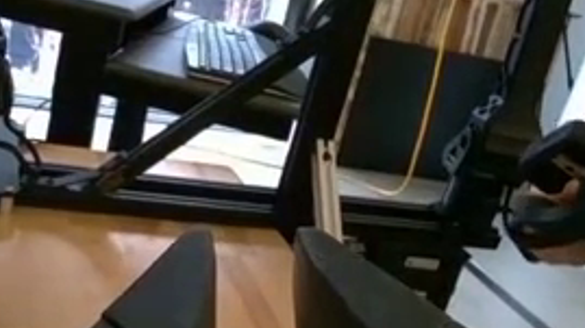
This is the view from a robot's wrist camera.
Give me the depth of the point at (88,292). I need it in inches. 23.0 inches
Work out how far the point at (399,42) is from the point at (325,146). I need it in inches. 108.2 inches
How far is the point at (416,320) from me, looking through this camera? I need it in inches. 3.1 inches
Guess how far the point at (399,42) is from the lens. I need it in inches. 134.5 inches
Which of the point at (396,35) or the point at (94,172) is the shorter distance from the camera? The point at (94,172)
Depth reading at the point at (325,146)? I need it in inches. 30.0 inches
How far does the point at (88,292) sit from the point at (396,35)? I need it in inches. 117.6 inches
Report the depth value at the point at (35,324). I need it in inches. 20.5 inches
